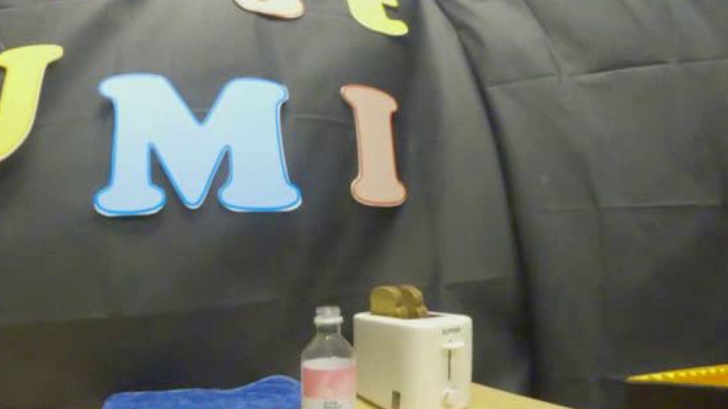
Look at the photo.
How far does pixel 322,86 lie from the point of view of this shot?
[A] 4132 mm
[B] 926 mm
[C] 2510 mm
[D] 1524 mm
B

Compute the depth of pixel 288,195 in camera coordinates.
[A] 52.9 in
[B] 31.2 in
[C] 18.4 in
B

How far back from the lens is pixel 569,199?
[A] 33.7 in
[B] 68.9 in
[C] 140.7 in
A

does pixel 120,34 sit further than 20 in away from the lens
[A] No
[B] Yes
B

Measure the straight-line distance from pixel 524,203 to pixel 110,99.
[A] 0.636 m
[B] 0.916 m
B

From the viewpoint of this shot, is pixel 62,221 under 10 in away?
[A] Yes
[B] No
B

